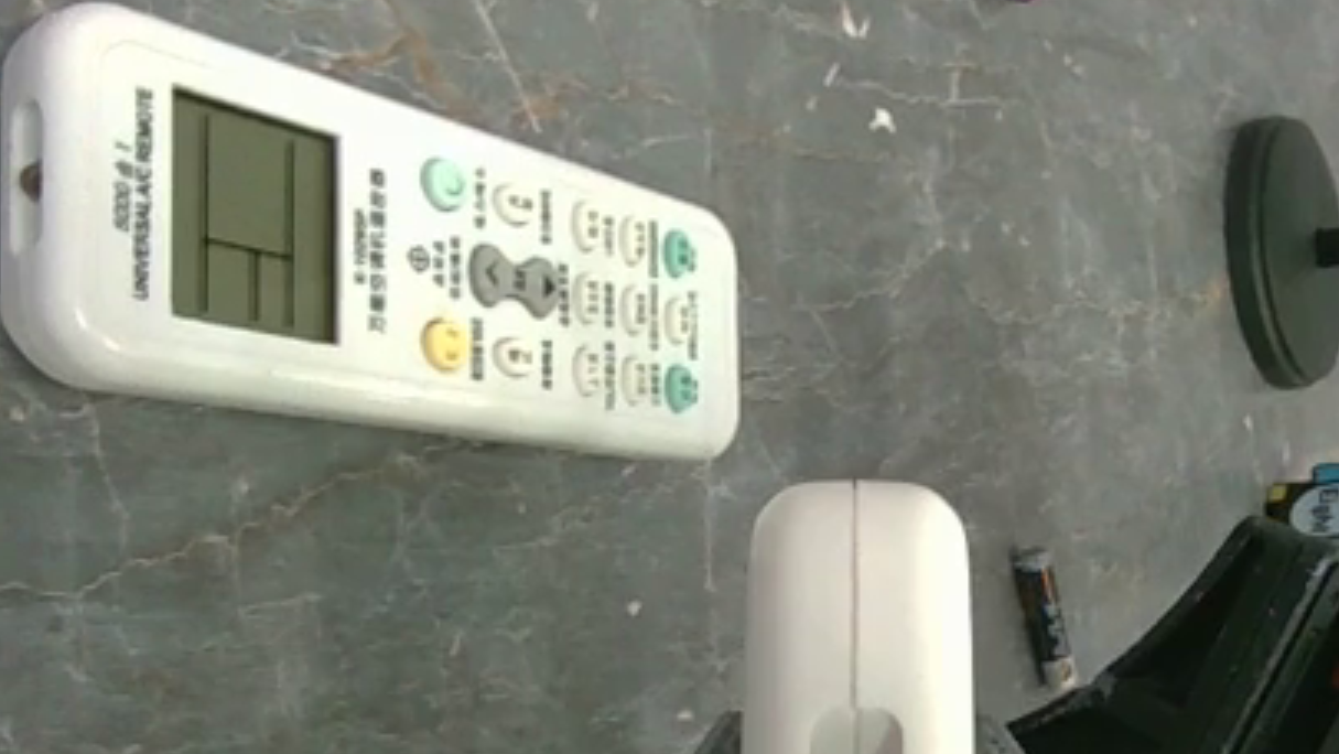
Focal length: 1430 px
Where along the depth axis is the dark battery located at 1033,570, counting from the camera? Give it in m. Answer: approximately 0.411 m
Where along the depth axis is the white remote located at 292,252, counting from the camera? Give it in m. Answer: approximately 0.201 m
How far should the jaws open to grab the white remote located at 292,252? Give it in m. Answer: approximately 0.050 m
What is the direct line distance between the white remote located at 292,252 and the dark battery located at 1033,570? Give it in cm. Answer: approximately 24.9 cm
